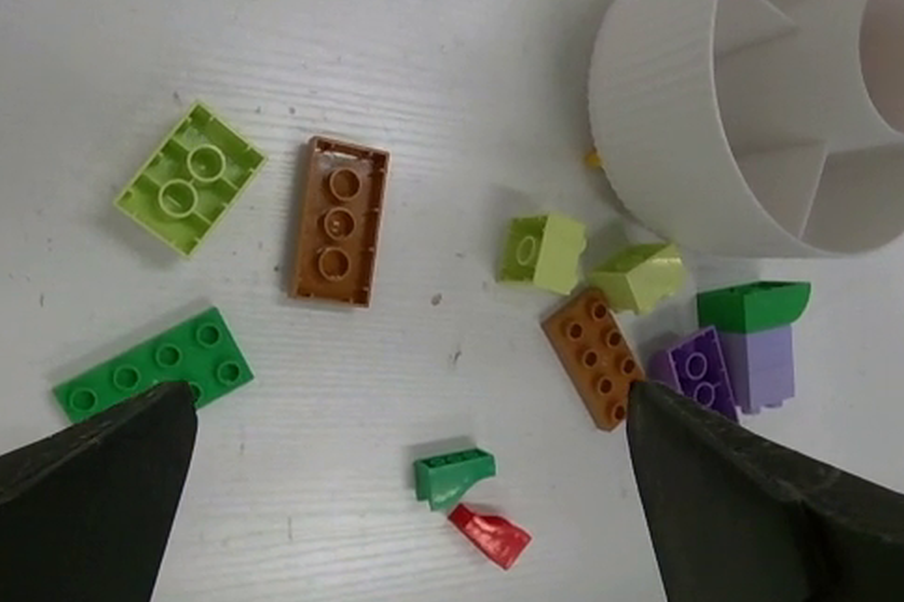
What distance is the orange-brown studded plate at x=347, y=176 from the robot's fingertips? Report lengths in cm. 16.3
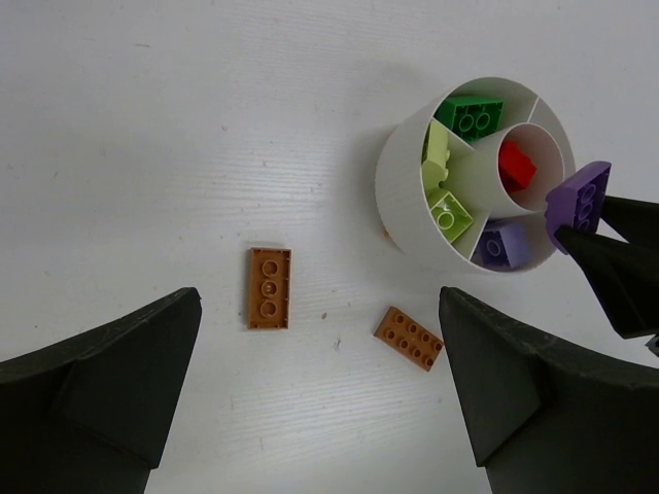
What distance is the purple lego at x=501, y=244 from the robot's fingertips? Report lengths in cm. 20.7
